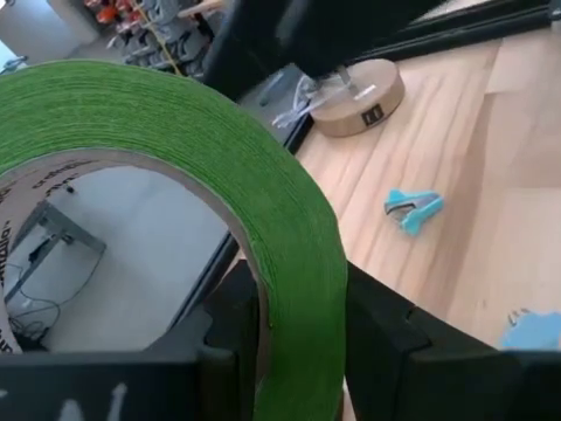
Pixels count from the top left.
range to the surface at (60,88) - 8.1 centimeters.
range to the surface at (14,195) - 9.8 centimeters.
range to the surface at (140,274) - 242.8 centimeters.
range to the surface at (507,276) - 31.9 centimeters.
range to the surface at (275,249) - 8.7 centimeters.
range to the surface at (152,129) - 8.3 centimeters.
